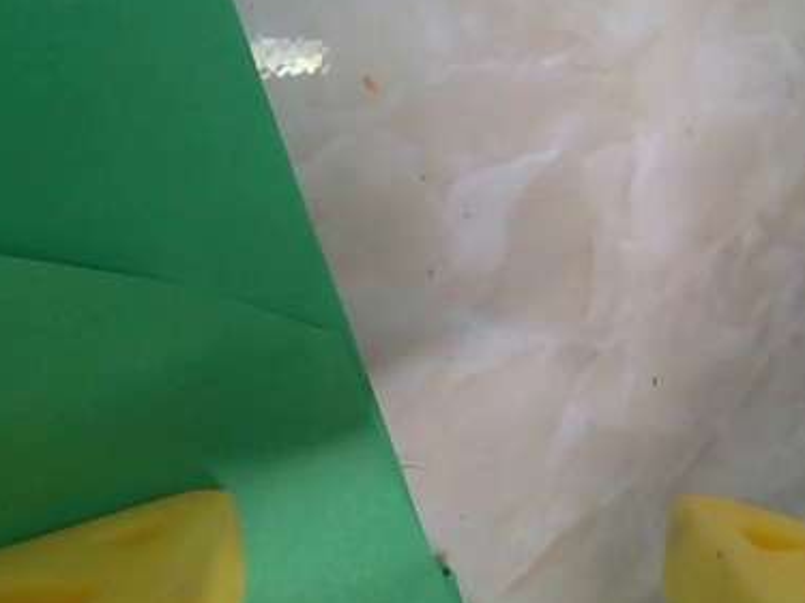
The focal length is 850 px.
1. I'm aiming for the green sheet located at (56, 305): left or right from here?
left
